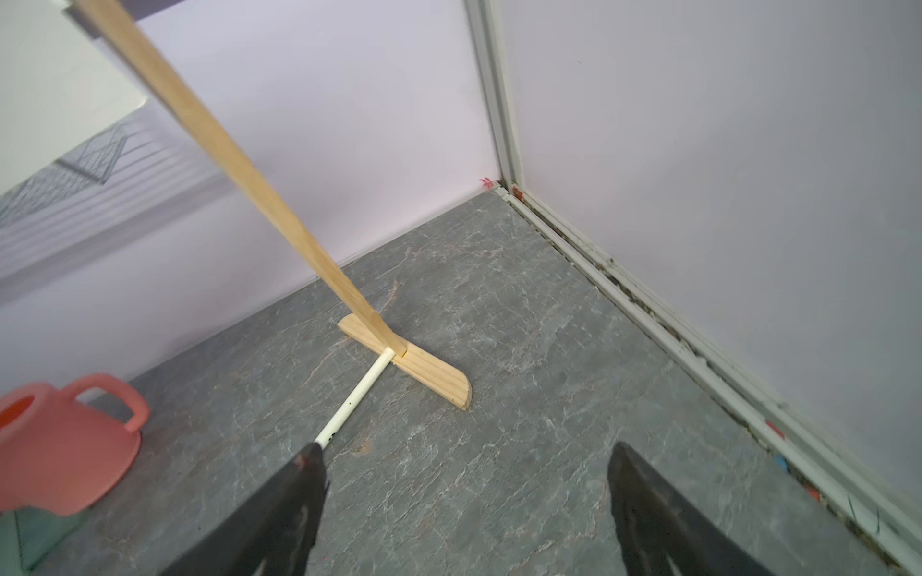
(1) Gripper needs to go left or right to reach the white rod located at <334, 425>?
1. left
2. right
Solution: 1
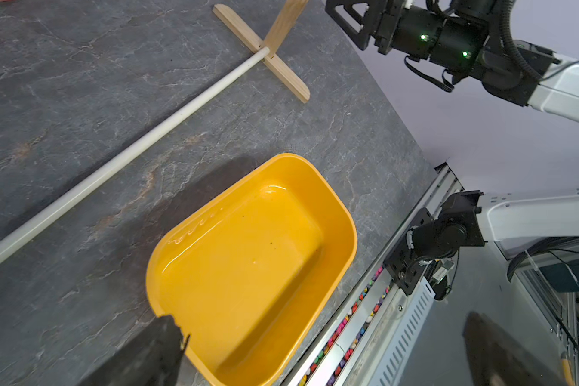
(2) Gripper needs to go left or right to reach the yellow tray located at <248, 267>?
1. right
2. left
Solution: 2
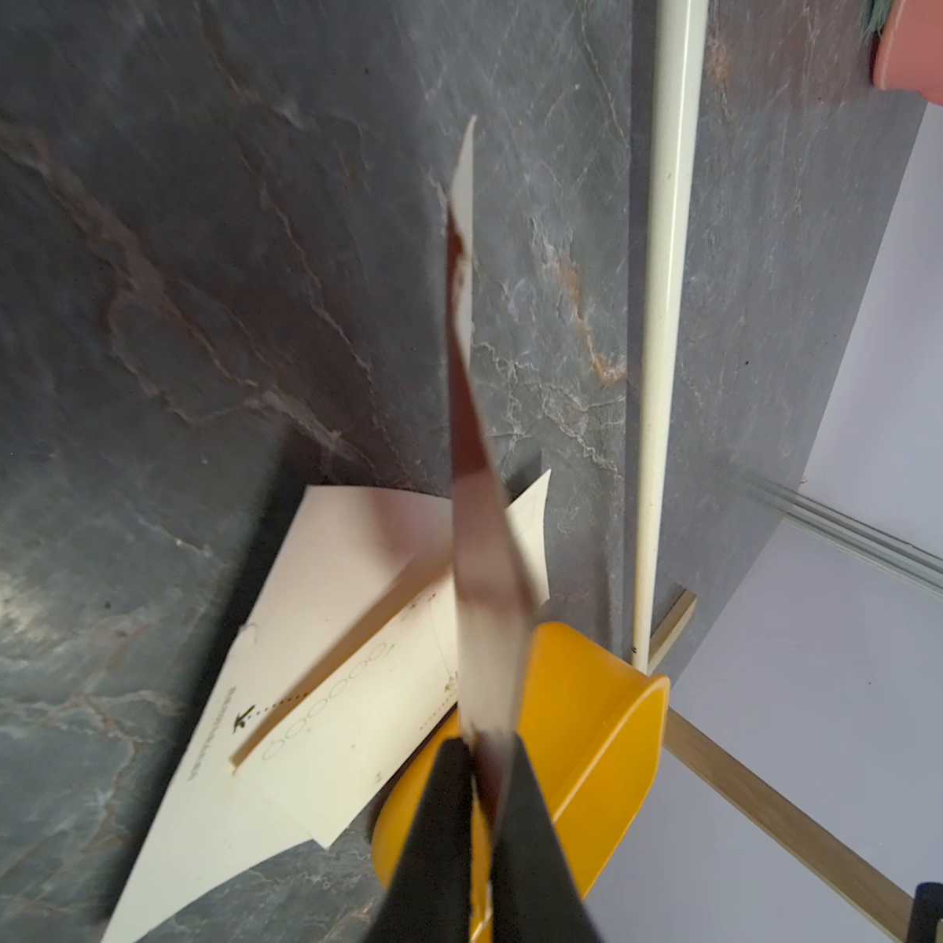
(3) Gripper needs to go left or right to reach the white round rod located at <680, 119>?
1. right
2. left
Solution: 1
